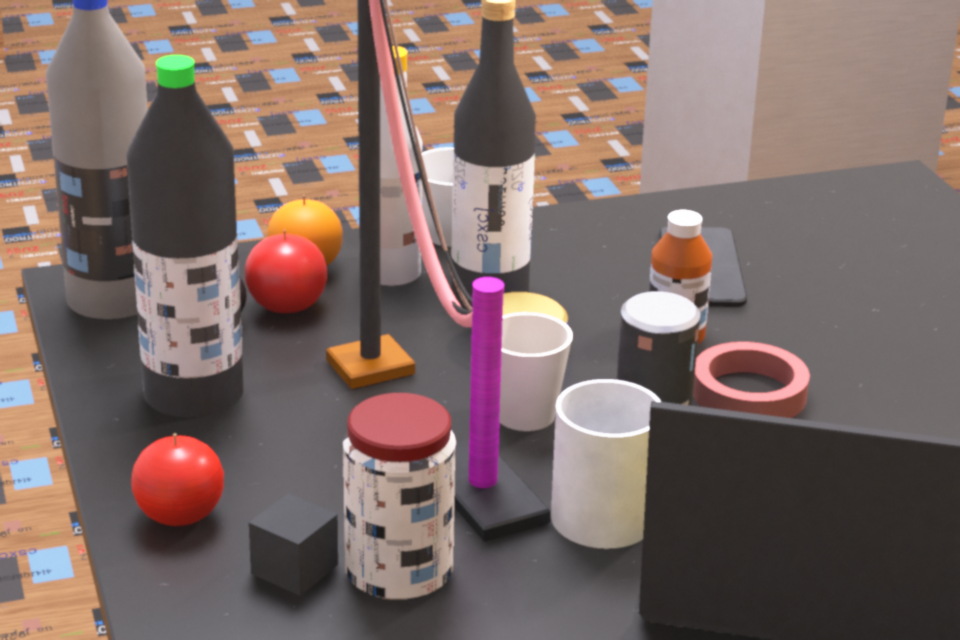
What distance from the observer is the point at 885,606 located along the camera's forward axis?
1.413 meters

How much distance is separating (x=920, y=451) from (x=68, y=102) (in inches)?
33.04

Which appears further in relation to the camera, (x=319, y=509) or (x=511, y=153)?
(x=511, y=153)

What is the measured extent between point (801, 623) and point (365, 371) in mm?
492

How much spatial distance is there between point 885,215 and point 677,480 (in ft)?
2.621

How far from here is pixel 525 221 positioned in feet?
6.100

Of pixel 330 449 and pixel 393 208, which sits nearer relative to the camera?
pixel 330 449

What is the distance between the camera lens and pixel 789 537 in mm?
1389

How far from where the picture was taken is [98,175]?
1783 mm

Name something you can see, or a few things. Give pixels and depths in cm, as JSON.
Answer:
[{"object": "bottle", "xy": [185, 250], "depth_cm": 163.0}]

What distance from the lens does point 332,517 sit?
1501 mm

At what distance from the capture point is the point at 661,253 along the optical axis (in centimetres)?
180.2

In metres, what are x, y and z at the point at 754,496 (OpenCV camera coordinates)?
(0.191, 0.123, 1.370)

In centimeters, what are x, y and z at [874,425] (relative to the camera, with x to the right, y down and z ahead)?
(34.4, 9.2, 172.3)

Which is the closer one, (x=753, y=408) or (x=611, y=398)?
(x=611, y=398)

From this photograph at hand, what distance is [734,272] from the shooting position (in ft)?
6.392

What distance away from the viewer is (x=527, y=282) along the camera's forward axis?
190.2cm

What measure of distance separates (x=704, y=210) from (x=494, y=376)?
1.981 feet
